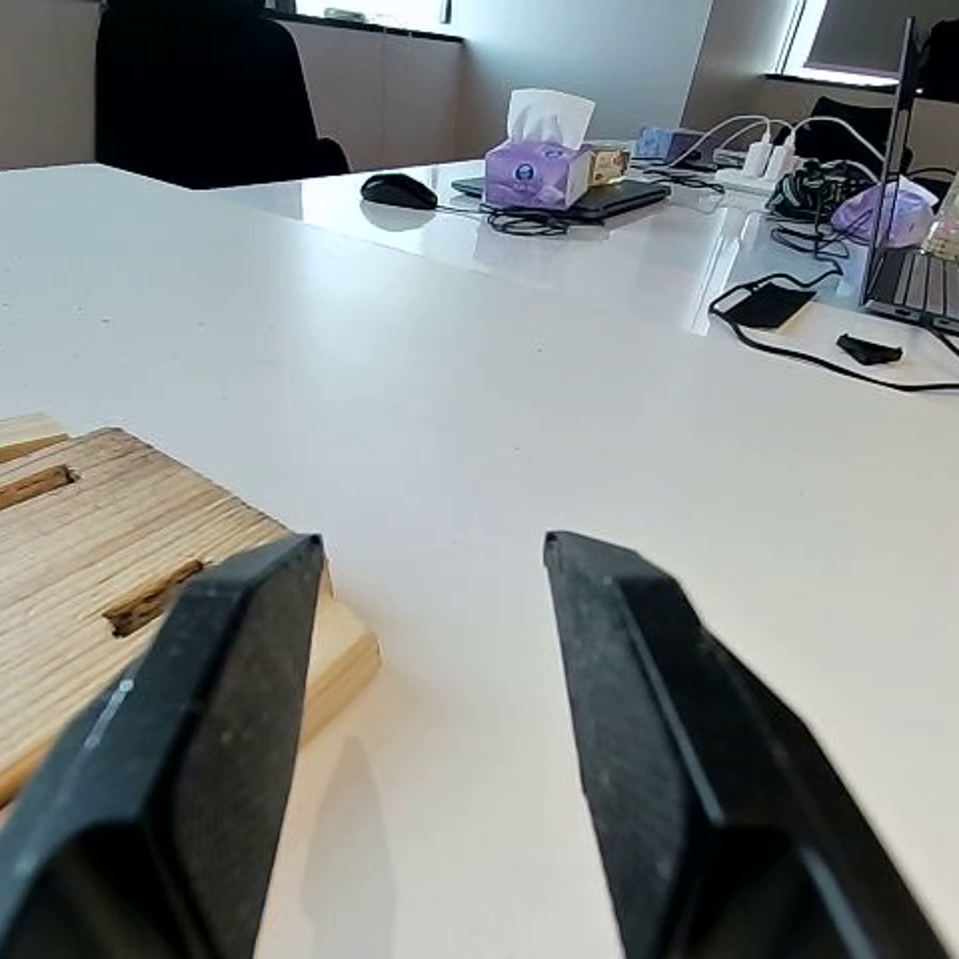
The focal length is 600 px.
The length of the tissue box at column 528, row 174 is what (mm)? Answer in a sentence.
The longest visible dimension of the tissue box at column 528, row 174 is 131 mm.
How much distance separates the camera from the tissue box at column 528, row 174 (mm)? Answer in a sentence.
The tissue box at column 528, row 174 lies at roughly 763 mm from the camera.
